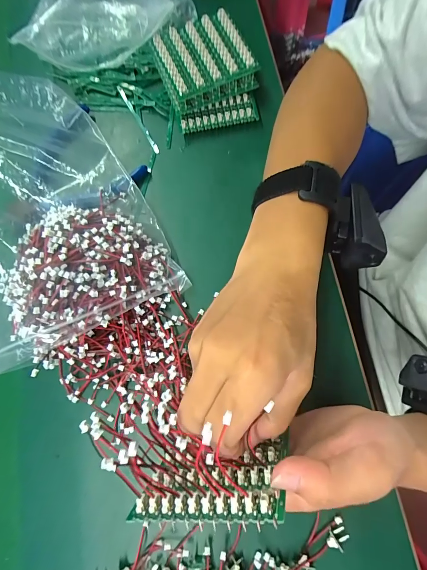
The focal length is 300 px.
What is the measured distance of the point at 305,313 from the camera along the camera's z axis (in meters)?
0.176

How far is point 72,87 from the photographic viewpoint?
0.346m

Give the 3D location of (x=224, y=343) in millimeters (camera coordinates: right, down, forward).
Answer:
(6, 29, 153)

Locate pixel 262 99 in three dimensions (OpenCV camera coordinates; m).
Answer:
(0.053, -0.196, 0.316)

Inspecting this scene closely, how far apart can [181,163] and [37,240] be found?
0.155 meters

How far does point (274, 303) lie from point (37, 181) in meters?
0.217

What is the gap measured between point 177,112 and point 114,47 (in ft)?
0.368

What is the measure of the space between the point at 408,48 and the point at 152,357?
30.5 cm

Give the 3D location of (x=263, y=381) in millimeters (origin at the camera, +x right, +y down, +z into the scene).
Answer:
(24, 46, 144)

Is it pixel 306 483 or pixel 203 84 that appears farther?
pixel 203 84

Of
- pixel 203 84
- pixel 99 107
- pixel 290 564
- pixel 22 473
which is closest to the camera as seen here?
pixel 290 564

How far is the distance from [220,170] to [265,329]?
0.219 metres

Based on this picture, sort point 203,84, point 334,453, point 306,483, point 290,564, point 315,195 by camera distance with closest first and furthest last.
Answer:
point 306,483, point 334,453, point 315,195, point 290,564, point 203,84

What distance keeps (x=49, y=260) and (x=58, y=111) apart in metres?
0.157

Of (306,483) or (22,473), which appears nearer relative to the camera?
(306,483)

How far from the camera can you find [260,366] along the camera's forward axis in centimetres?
14.3

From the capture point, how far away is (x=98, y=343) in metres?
0.257

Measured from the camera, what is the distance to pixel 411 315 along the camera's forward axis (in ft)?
1.098

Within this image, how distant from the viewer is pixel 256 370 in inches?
5.61

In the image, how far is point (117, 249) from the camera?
26.3 cm

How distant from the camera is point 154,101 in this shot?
0.330m

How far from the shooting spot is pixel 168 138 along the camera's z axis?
324mm
